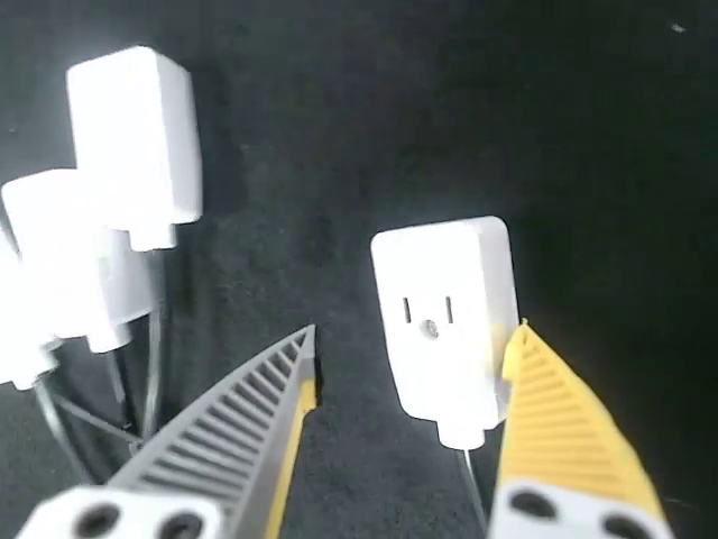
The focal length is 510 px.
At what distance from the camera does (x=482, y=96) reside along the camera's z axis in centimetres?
13.8

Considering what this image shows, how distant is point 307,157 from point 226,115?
0.031 metres

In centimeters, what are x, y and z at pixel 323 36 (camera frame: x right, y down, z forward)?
(-0.7, -6.6, 15.0)

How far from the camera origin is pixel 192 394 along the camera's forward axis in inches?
6.81

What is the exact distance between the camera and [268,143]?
158mm

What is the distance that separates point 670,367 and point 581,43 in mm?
85

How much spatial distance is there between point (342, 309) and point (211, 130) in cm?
7.1

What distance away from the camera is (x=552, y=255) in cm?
13.6

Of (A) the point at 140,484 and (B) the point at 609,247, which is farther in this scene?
(B) the point at 609,247

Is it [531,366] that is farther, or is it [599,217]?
[599,217]

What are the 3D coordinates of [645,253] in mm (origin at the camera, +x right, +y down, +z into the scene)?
(75, -2, 129)

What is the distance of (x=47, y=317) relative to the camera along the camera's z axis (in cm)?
16.1

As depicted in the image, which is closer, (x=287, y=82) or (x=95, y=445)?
(x=287, y=82)

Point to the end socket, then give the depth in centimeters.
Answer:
(444, 314), 11.7 centimeters

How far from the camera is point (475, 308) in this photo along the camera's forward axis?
114 mm

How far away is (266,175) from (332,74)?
0.118ft

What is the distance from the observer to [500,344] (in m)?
0.118

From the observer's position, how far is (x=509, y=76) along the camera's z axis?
0.135m
